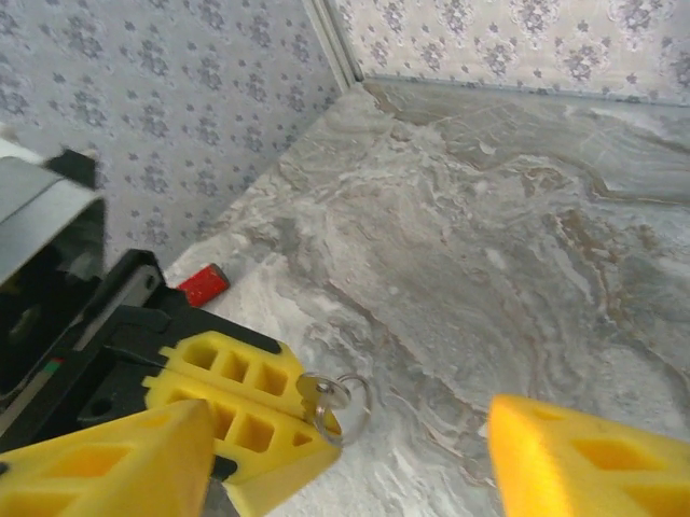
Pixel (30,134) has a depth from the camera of 51.7cm.
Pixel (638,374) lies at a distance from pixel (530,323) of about 9.0cm.
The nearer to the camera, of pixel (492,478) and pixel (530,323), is pixel (492,478).
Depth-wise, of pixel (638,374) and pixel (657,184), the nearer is pixel (638,374).
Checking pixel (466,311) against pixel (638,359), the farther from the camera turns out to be pixel (466,311).
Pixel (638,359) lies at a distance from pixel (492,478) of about 15.3cm.
